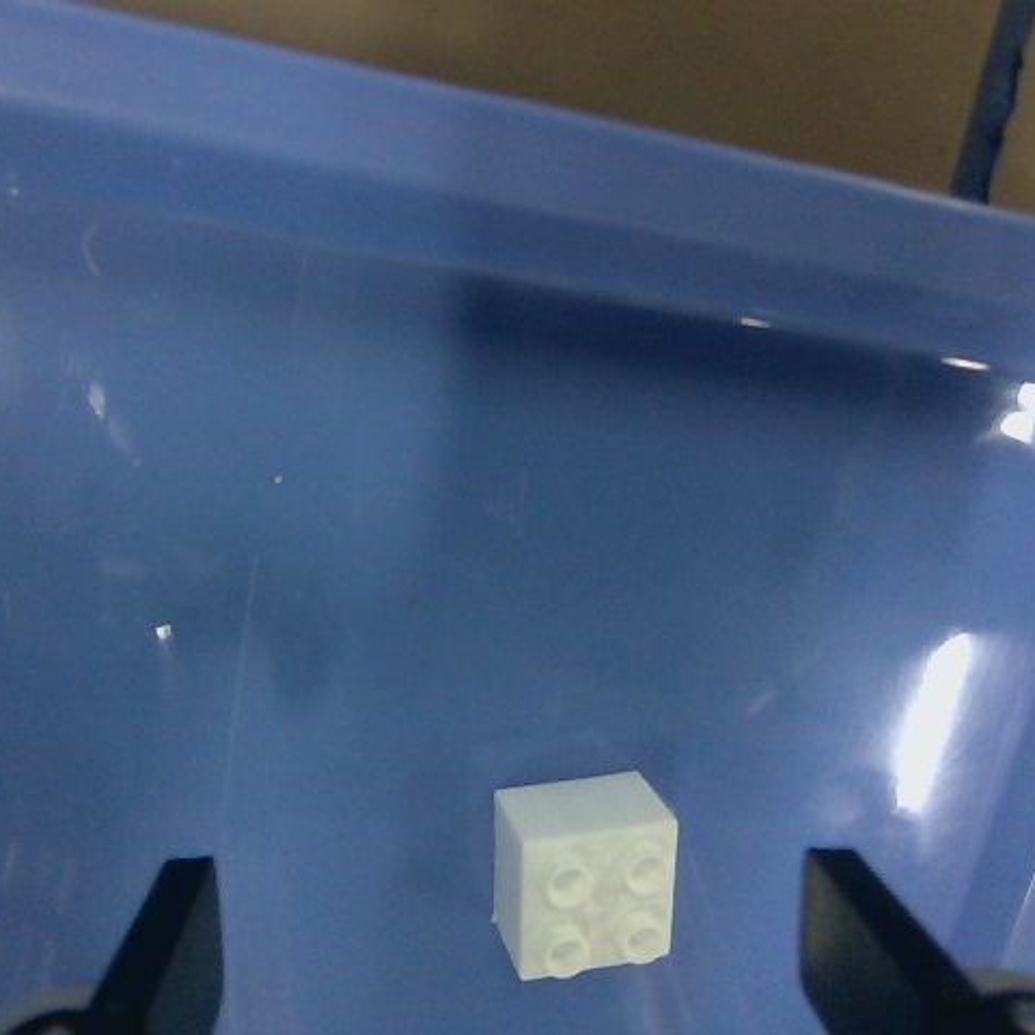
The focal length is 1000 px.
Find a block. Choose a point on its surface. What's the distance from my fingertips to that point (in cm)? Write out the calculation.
Where the fingertips would meet: at (503, 880), depth ≈ 16.0 cm
Block: at (585, 846), depth ≈ 19.1 cm
Forward = object depth - fingertip depth = 19.1 - 16.0 = 3.1 cm
Right of the fingertips ≈ 1.8 cm
Down from the fingertips ≈ 0.5 cm
Total distance = sqrt(forward^2 + right^2 + down^2) = sqrt(3.1^2 + 1.8^2 + 0.5^2) = 3.6 cm
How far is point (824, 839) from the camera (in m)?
0.232
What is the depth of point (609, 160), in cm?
14.6
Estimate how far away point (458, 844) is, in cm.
20.9
